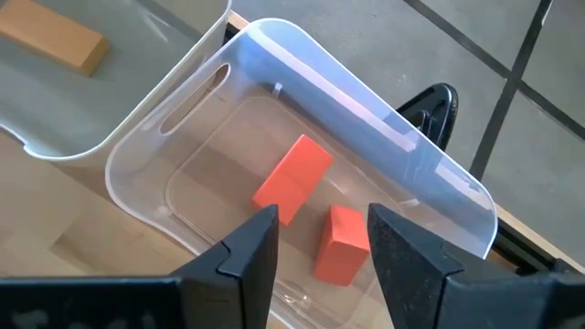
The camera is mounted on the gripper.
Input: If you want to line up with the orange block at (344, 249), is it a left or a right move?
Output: right
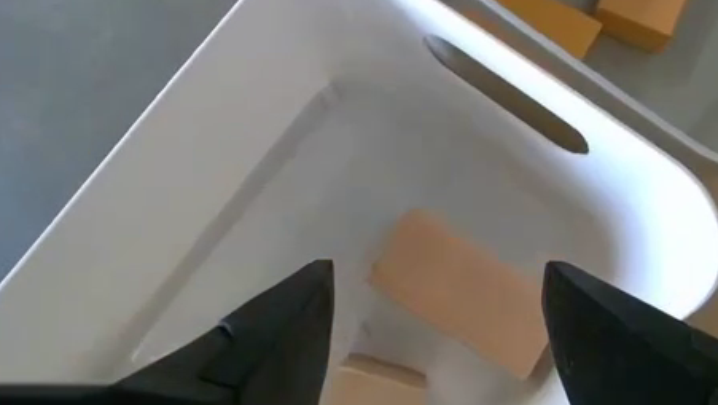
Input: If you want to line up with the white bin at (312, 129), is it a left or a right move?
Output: left
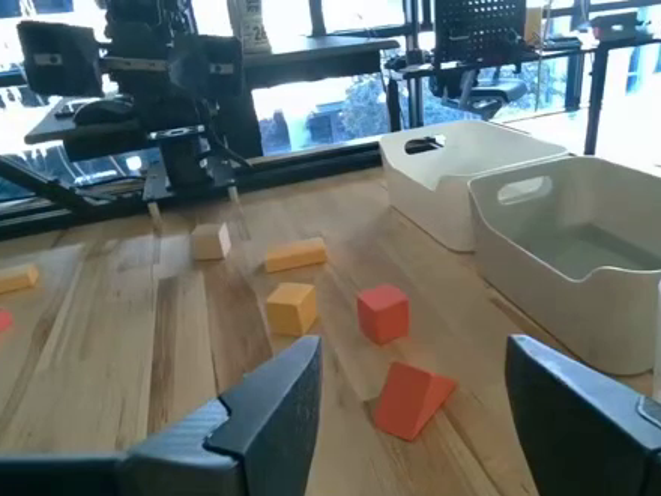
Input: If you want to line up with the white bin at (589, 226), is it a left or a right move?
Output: right
